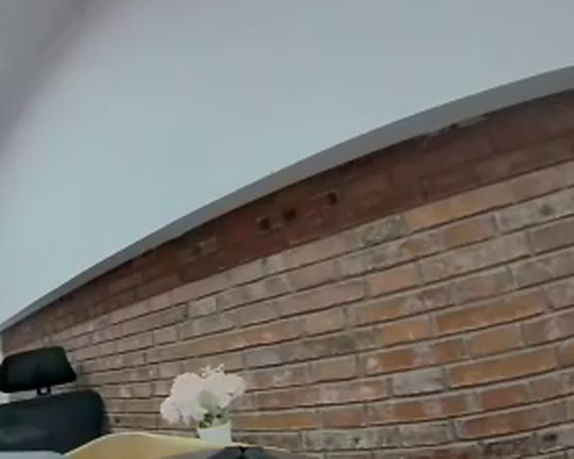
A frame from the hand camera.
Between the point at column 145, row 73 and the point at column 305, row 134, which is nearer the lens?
the point at column 305, row 134
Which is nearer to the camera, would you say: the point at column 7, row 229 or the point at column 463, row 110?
the point at column 463, row 110
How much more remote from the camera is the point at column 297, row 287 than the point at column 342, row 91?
roughly 10.5 centimeters
